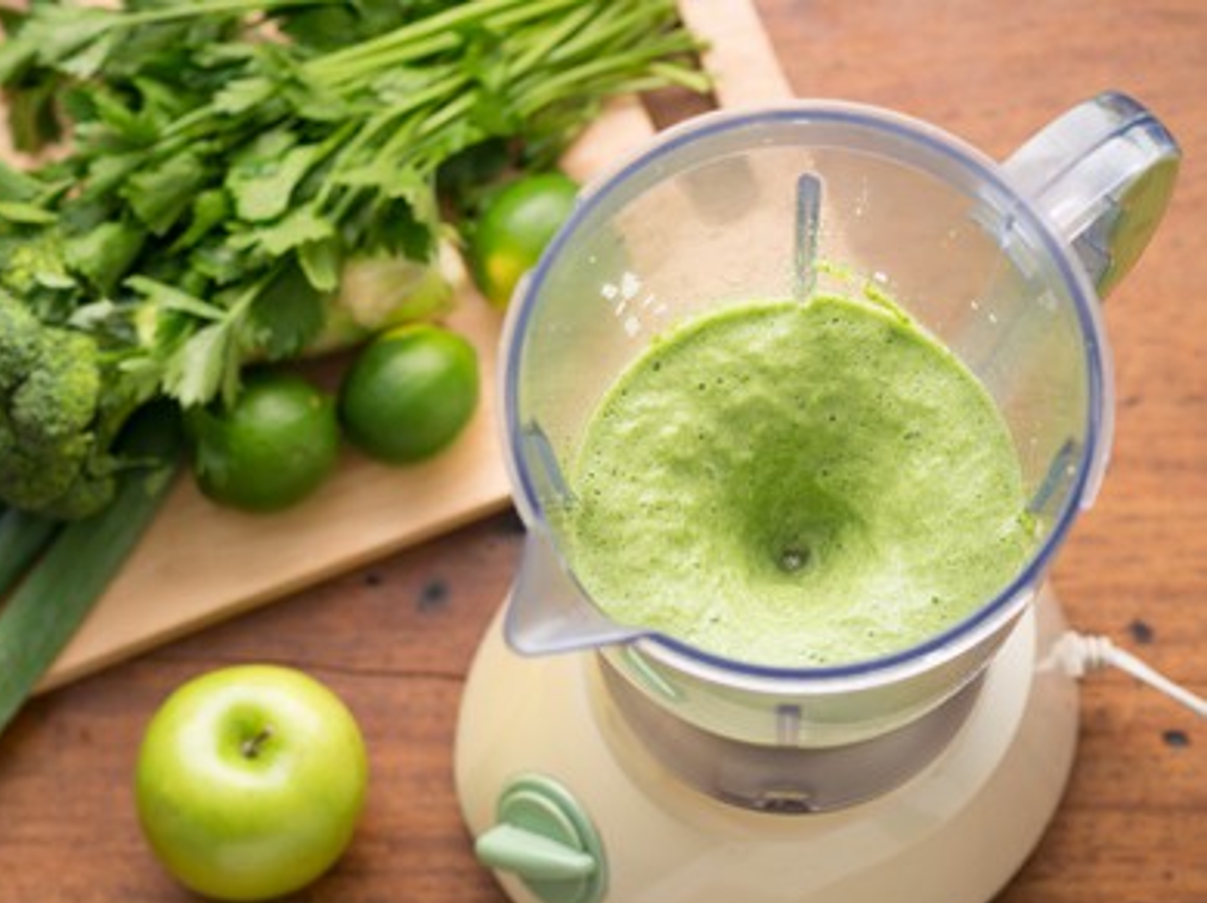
Taking depth into account, the lime at (264, 443) and the blender base at (765, 864) are 22.3 centimeters apart.
The distance between the camera and the green apple at (252, 780) comes out to 104.6 centimeters.
Measured from the camera, the lime at (264, 443) is 106.5 centimeters away.
